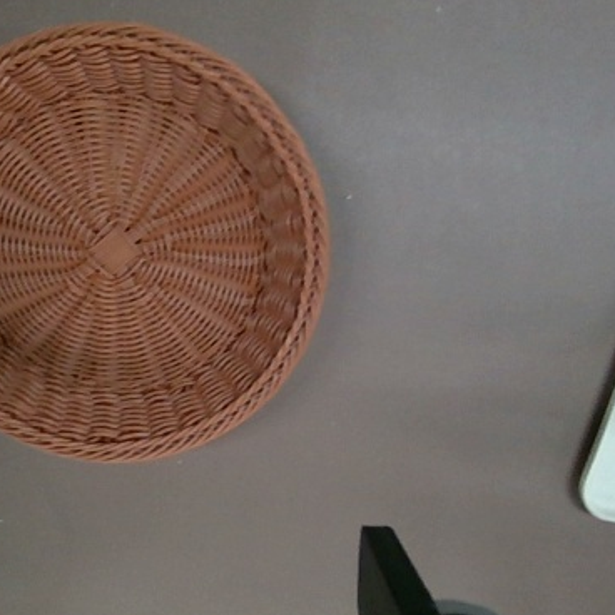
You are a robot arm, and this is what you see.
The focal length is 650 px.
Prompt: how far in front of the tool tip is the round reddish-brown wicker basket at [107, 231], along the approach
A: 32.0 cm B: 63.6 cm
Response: A: 32.0 cm

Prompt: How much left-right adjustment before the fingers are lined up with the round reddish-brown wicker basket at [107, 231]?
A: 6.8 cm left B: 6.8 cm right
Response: A: 6.8 cm left

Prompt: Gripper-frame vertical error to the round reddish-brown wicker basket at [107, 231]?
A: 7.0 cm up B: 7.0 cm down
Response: A: 7.0 cm up

